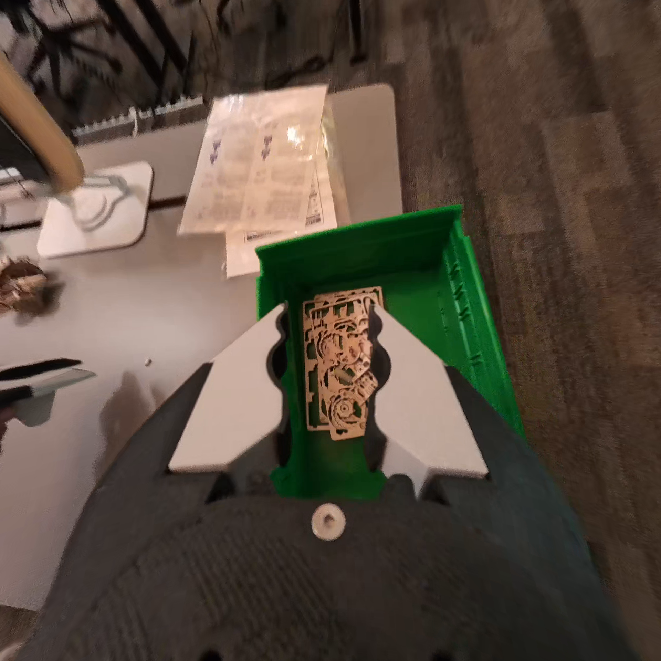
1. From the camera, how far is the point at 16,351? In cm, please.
46.7 centimeters.
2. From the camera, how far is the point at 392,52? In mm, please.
1395 millimeters.
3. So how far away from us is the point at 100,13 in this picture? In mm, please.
1975 millimeters.
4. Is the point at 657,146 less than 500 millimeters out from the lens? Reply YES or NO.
NO.
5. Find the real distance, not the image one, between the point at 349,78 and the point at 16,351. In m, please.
1.732 meters.
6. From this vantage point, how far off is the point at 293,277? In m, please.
0.354 meters.
